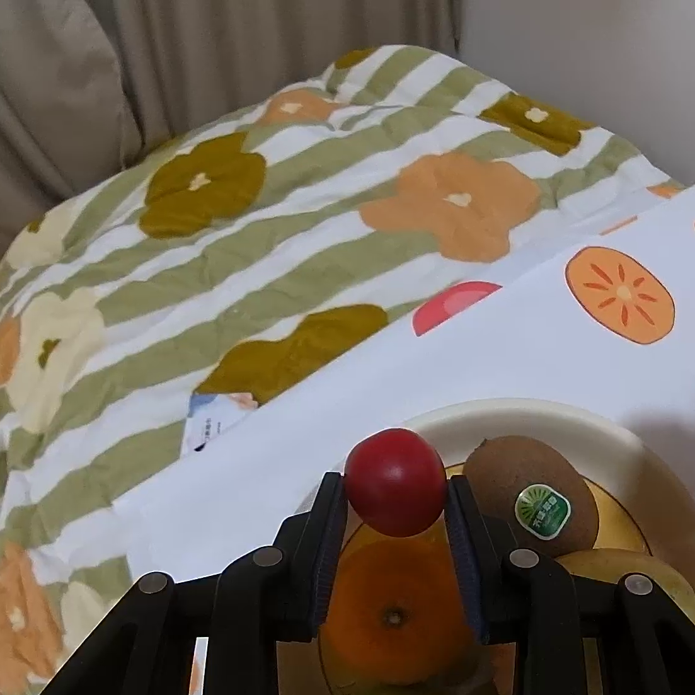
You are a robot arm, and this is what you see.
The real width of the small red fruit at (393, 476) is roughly 3.3 centimetres.
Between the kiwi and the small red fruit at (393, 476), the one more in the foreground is the small red fruit.
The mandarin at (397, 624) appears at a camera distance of 10.8 centimetres.
